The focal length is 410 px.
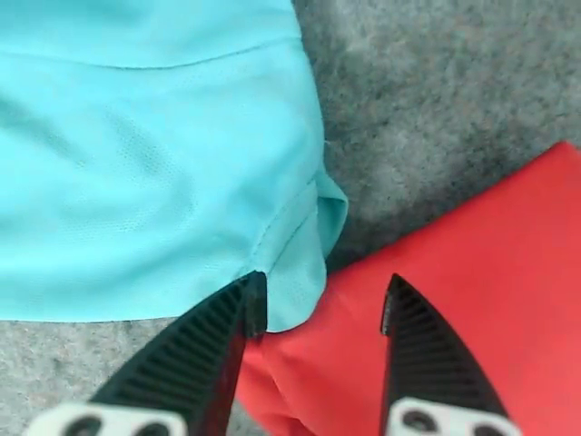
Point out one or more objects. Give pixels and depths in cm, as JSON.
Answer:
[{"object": "folded red shirt", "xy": [472, 246], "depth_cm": 14.7}]

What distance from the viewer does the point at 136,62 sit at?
14.1 cm

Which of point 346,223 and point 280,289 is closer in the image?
point 280,289

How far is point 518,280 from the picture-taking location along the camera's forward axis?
0.145 meters

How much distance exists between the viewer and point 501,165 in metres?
0.168

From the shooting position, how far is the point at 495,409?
0.251 ft

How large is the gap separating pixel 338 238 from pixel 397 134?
5.2 centimetres

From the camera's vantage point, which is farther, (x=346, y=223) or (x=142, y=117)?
(x=346, y=223)

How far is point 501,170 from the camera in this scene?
0.555 feet

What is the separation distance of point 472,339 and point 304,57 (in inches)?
4.59

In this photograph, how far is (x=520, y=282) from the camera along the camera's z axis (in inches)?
5.72

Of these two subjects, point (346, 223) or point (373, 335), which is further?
point (346, 223)

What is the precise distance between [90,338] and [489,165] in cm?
20.7

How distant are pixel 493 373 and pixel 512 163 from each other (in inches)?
3.25

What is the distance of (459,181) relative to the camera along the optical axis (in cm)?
17.1

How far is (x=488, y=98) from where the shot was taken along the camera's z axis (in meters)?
0.157

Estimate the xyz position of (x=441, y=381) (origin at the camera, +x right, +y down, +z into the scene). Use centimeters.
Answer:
(2.9, 3.3, 8.4)

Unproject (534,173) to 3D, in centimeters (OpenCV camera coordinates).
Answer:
(8.3, -1.6, 14.5)
